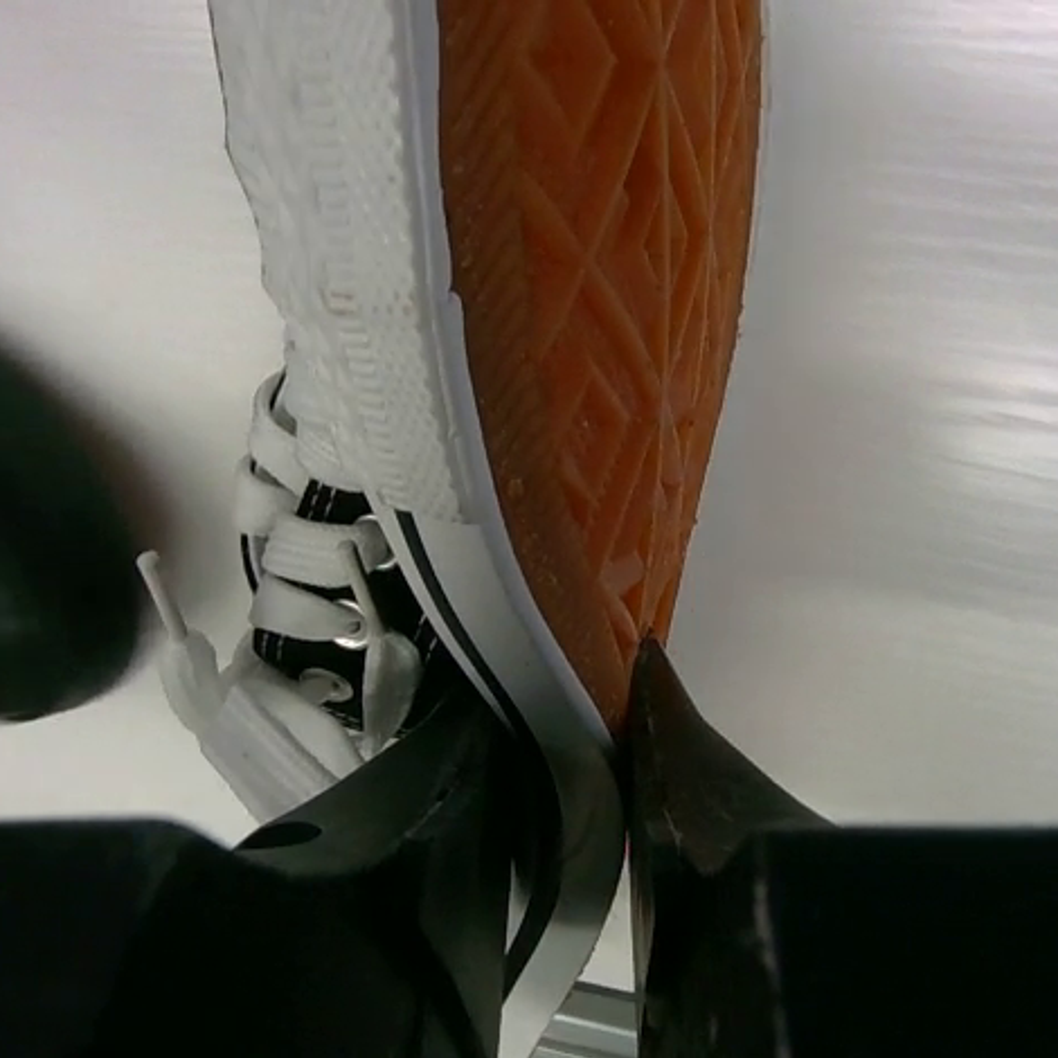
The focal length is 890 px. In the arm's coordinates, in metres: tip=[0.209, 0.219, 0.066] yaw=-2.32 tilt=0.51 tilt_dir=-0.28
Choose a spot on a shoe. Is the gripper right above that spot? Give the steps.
Shoe: pixel (498, 190)
Where the gripper would land: (633, 553)
Error right in the picture ≈ 0.008 m, after correcting for the viewing angle (in raw pixels, the point is left of the landing spot)
Error up in the picture ≈ 0.075 m
Picture right, in the arm's axes = (cos(yaw), sin(yaw)) = (cos(-2.32), sin(-2.32)) = (-0.681, -0.732)
Picture up, in the arm's axes = (-sin(yaw), cos(yaw)) = (0.732, -0.681)
Move = error right × picture right + error up × picture up = 0.008 × (-0.681, -0.732) + 0.075 × (0.732, -0.681) = (0.049, -0.057) m
Goal = tip + move = (0.209, 0.219) + (0.049, -0.057) = (0.258, 0.162) m
Distance to move = √(0.049² + (-0.057)²) = 0.075 m
Lined up (within 0.02 m)? 0.075 ≥ 0.02, so no
